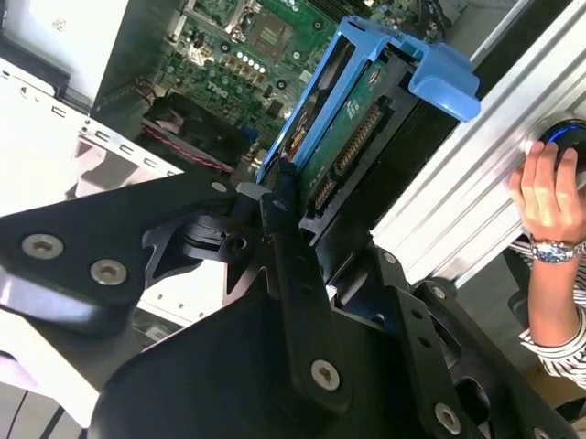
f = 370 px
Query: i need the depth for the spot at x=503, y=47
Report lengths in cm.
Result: 25.3 cm.
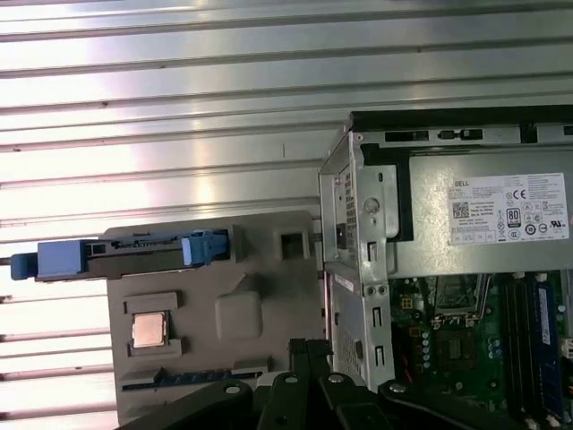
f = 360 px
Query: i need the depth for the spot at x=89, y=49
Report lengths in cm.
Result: 38.3 cm.
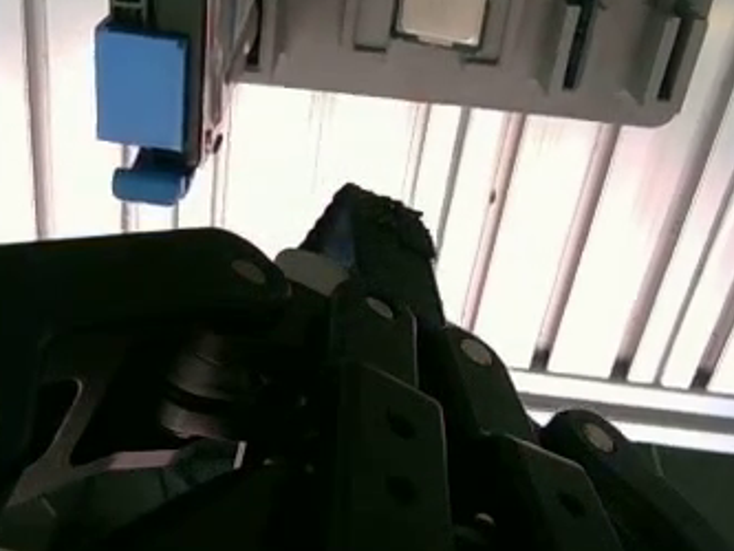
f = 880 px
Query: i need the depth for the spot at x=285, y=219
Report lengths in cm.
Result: 39.3 cm.
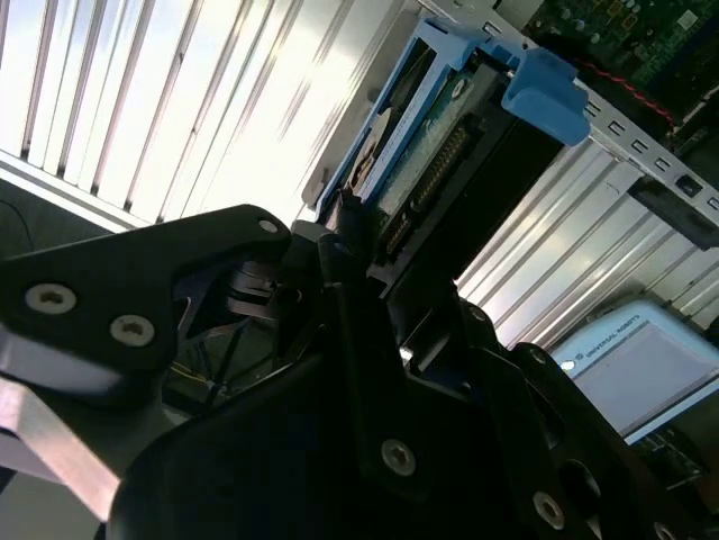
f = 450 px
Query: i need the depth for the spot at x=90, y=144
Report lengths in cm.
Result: 49.0 cm.
